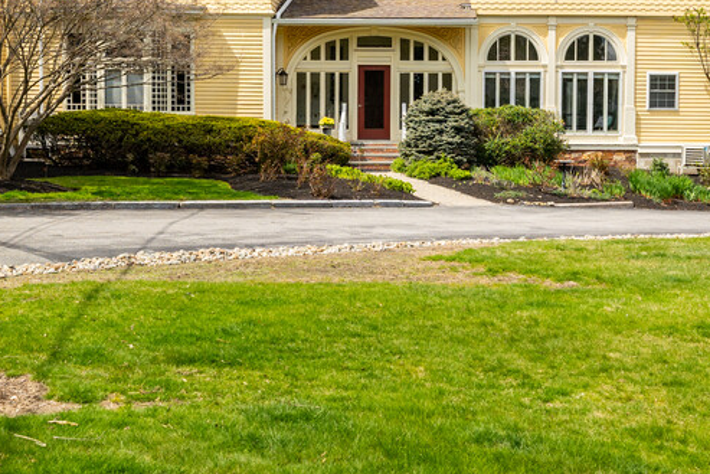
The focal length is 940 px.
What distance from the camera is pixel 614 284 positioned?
33.2 feet

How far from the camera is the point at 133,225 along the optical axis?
14415 mm

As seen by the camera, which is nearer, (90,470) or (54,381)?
(90,470)

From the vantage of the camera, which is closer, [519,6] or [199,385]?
[199,385]

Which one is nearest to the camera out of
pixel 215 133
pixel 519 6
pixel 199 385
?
pixel 199 385

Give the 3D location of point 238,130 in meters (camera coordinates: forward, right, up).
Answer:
(21.07, -2.56, 2.39)

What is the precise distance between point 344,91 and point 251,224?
1263cm

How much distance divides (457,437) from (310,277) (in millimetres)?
5024

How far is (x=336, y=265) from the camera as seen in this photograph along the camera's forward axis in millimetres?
11176

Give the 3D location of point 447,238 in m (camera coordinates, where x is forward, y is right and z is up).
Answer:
(13.77, 1.35, -0.01)

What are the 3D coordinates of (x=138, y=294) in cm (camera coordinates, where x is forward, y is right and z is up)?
(908, -199, -51)

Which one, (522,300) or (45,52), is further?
(45,52)

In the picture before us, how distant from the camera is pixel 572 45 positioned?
85.1 feet

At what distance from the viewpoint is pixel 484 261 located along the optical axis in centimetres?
1132

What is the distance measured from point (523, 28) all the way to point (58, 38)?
498 inches

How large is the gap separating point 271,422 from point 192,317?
2685 mm

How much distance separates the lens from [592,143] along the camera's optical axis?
25.6 metres

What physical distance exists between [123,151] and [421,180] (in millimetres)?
6711

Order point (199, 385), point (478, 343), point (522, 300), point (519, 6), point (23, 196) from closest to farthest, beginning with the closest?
1. point (199, 385)
2. point (478, 343)
3. point (522, 300)
4. point (23, 196)
5. point (519, 6)

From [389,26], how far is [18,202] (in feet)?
40.3

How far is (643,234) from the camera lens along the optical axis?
580 inches

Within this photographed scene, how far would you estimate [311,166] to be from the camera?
66.4 ft

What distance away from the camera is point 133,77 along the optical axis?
26006mm
